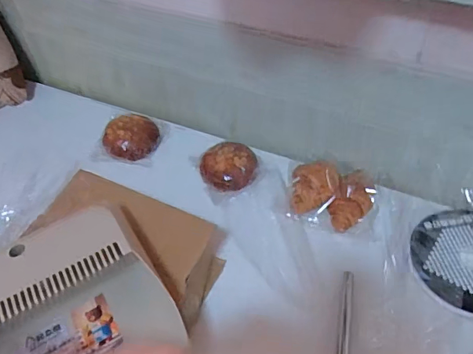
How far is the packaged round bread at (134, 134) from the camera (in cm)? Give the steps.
Edge pixels: (102, 137), (160, 137)
Physical size ≈ 11.3 cm
Size in the image = 160 − 102 = 58 px
Focal length ≈ 450 px
Depth = focal length × physical size / size in the image = 450 × 11.3 / 58 = 87.7 cm
